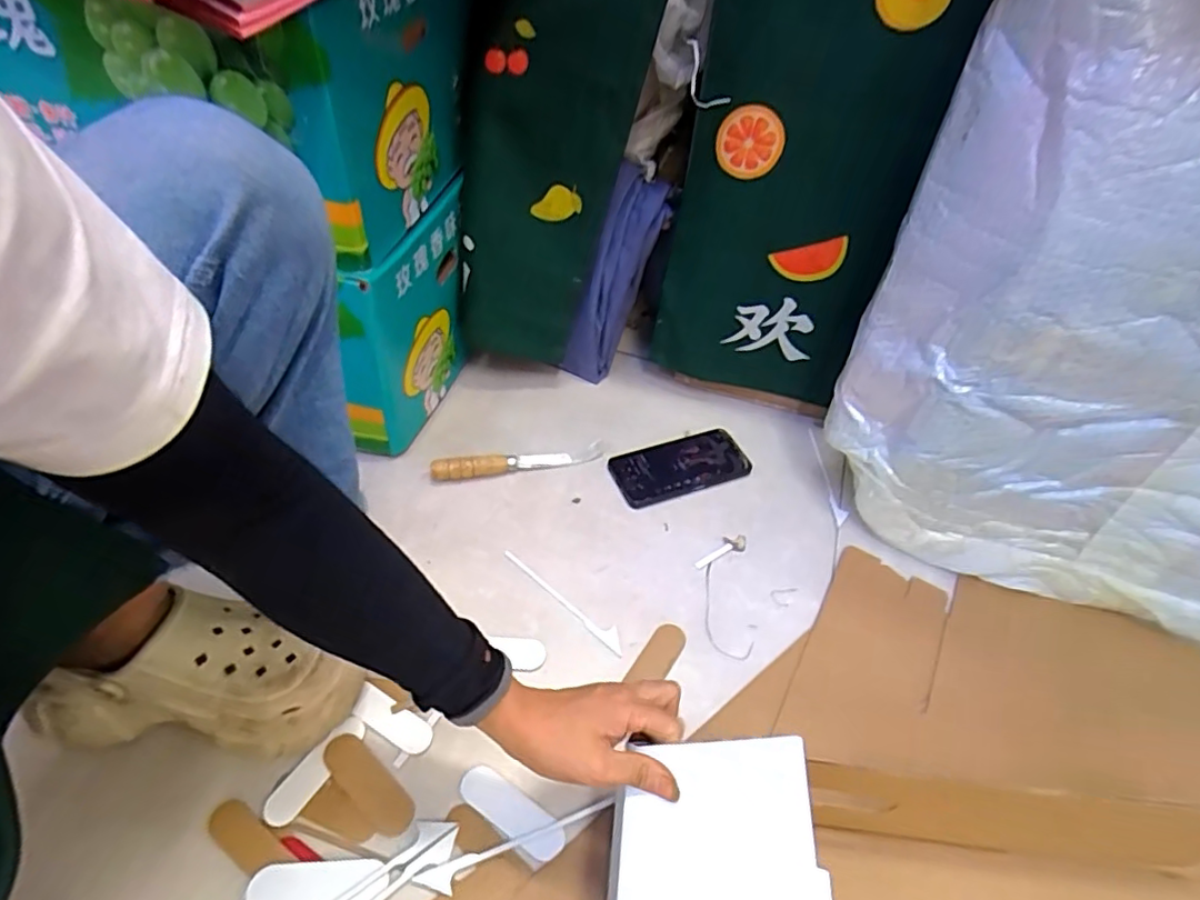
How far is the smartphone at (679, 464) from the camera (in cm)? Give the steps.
Opposite edges: (616, 485), (740, 447)
Physical size across the line of sight ≈ 15.6 cm
Size in pixels = √((740 − 616)² + (485 − 447)²) = 130 px
Focal length ≈ 630 px
Depth = focal length × physical size ÷ size in pixels = 630 × 15.6 ÷ 130 = 75.6 cm
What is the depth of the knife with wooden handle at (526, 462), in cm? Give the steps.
Opposite edges: (429, 473), (603, 452)
Physical size across the line of sight ≈ 20.6 cm
Size in pixels = √((603 − 429)² + (473 − 452)²) = 175 px
Depth = focal length × physical size ÷ size in pixels = 630 × 20.6 ÷ 175 = 74.2 cm
